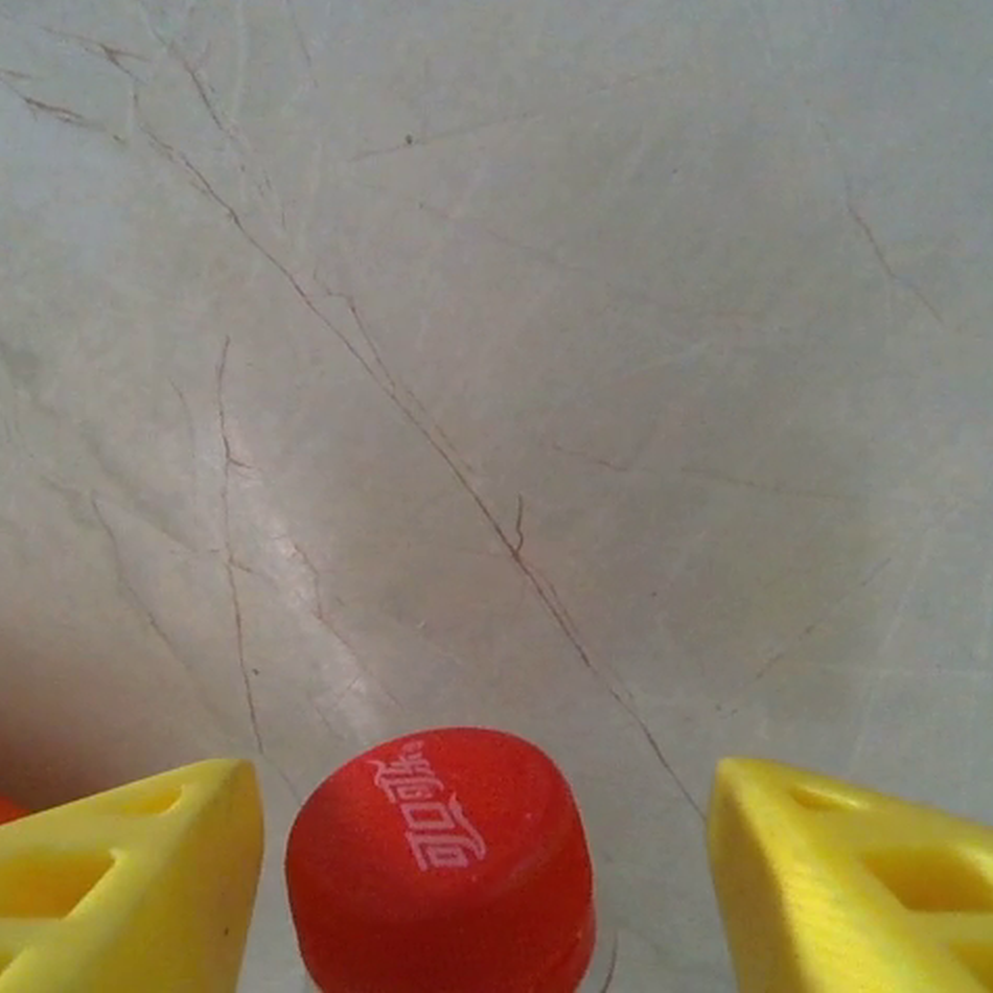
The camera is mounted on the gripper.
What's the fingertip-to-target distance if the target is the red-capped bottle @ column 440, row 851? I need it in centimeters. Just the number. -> 1.2
